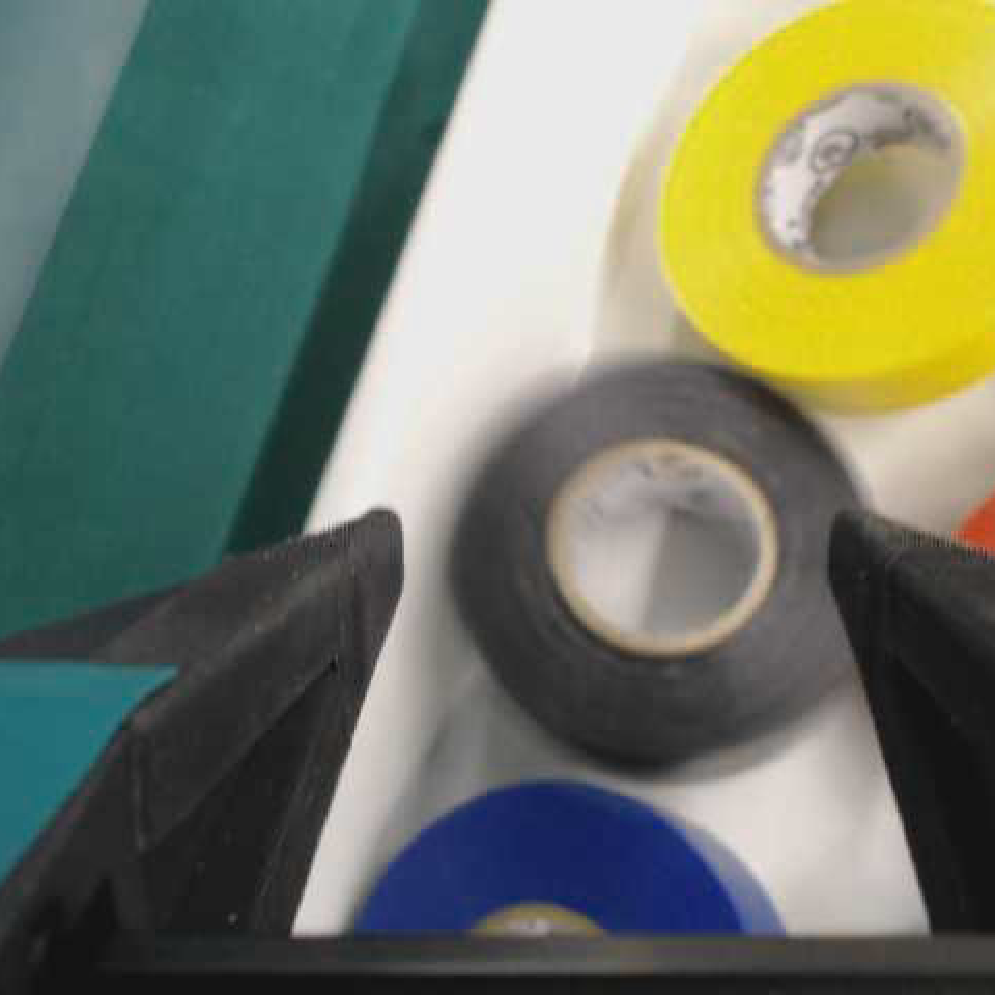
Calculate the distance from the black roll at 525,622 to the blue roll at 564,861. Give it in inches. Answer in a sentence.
Measured point to point, the black roll at 525,622 and the blue roll at 564,861 are 1.8 inches apart.
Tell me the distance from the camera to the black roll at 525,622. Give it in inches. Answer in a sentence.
In camera coordinates, the black roll at 525,622 has a depth of 9.0 inches.
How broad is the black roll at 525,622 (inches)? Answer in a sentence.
The real width of the black roll at 525,622 is roughly 2.7 inches.
